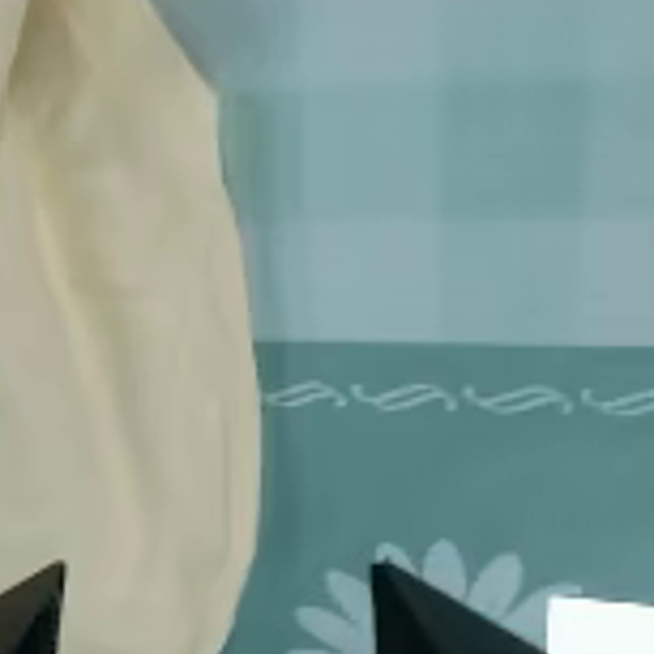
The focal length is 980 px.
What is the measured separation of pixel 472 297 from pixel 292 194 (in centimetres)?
6.5

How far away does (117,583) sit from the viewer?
368 mm

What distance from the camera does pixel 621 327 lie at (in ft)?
1.029

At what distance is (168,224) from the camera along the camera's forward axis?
31.8 cm

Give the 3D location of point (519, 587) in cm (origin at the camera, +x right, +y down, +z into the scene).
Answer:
(6.7, 9.1, 34.6)

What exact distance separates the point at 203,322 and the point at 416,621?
180 millimetres

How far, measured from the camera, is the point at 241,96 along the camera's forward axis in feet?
0.992

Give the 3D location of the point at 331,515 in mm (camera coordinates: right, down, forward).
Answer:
(2, 67, 346)

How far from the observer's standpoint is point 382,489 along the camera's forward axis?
34.0cm

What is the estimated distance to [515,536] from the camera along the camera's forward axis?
34.0 cm

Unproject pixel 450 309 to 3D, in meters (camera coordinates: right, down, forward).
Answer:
(0.039, -0.005, 0.318)

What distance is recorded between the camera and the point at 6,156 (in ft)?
1.037

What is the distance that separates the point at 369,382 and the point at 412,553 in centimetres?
6.6

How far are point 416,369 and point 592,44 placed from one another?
107 millimetres

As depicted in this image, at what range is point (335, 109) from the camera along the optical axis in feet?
0.988

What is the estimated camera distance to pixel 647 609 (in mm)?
342

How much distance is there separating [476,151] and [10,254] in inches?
6.13

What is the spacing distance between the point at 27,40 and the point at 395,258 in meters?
0.133
